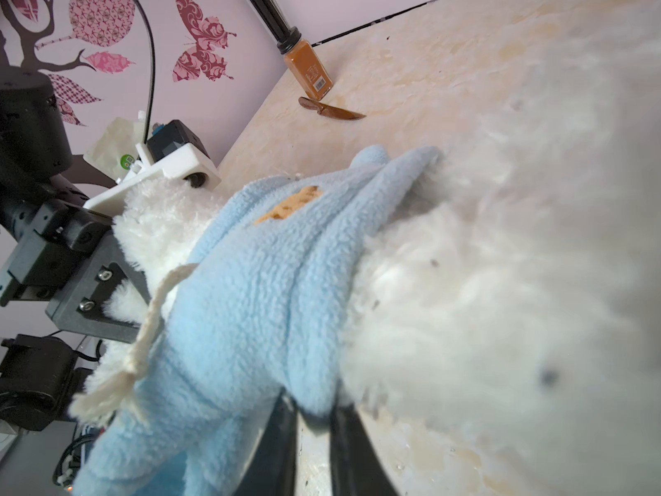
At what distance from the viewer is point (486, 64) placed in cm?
31.0

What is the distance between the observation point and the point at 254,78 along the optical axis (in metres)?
0.704

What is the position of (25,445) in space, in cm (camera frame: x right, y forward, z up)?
(-59.9, 52.1, -36.4)

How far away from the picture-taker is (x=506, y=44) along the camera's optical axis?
307mm

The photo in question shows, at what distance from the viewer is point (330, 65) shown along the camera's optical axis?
546 millimetres

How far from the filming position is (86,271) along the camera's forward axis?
16.7 centimetres

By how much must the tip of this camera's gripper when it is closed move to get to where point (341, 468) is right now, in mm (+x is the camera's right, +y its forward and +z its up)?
(10, -34, 2)

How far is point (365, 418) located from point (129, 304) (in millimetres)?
181

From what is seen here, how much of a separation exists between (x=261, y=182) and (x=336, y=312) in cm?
8.1

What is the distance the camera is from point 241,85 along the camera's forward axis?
0.691 m

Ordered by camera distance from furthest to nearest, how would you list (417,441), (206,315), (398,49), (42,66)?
(42,66), (398,49), (417,441), (206,315)

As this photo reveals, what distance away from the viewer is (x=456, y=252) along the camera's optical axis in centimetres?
6.3

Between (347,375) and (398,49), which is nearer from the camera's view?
(347,375)

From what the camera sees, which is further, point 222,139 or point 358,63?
point 222,139

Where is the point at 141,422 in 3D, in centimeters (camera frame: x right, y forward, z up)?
(-6.2, 8.9, -5.3)

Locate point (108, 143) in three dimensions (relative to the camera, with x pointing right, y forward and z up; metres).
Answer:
(-0.397, 0.463, 0.175)

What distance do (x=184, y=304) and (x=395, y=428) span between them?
0.566 feet

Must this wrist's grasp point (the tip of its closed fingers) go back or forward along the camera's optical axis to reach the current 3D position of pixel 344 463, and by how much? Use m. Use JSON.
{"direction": "back", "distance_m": 0.034}

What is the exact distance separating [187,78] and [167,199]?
24.06 inches

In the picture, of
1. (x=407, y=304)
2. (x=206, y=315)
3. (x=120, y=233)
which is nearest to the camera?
(x=407, y=304)

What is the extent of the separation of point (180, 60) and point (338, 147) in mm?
483

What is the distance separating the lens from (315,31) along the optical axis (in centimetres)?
66.8

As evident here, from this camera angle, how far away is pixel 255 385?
0.087 meters

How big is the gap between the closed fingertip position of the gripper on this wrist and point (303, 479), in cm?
16.9

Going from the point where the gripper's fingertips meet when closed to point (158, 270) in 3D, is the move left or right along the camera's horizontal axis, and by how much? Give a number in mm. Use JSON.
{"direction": "left", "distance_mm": 91}

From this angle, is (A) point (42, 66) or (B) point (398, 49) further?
(A) point (42, 66)

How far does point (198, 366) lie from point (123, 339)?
11.7 cm
